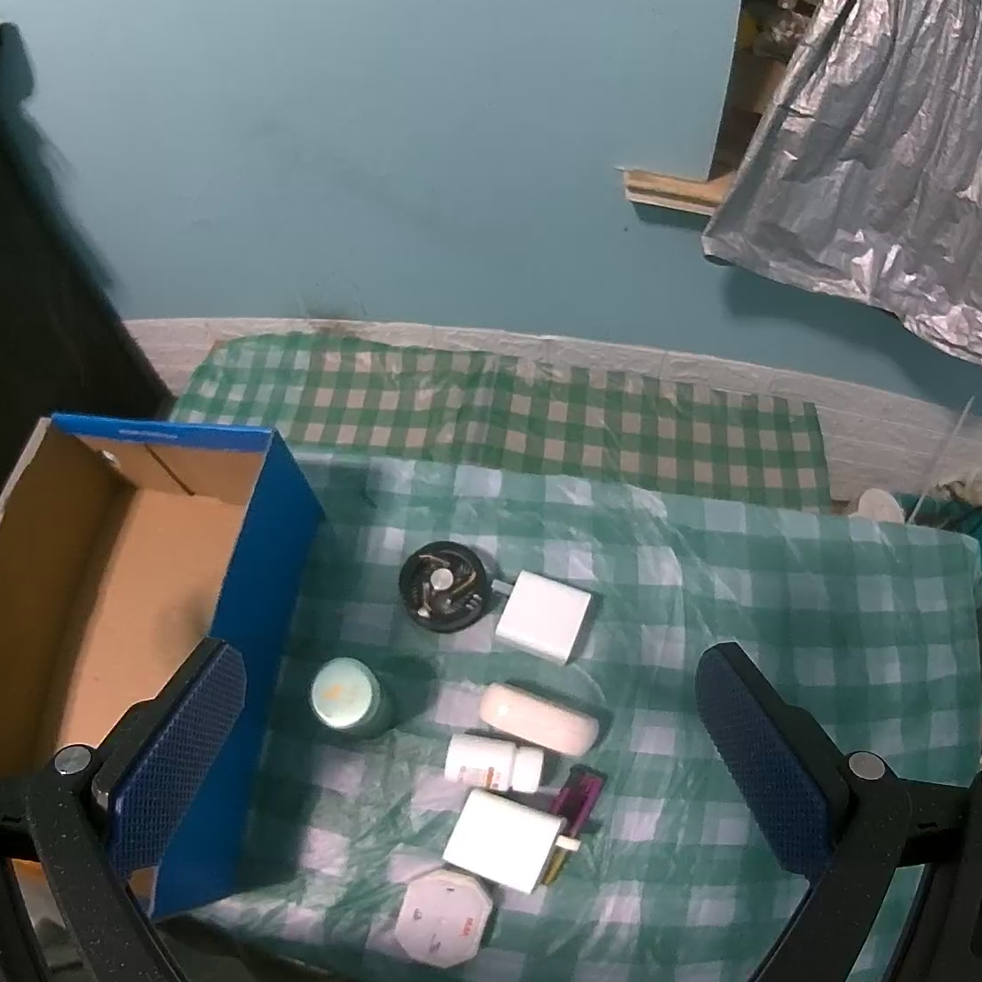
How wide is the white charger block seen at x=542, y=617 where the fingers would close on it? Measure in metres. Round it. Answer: Probably around 0.05 metres.
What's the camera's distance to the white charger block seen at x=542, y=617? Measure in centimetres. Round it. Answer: 34 centimetres or so.
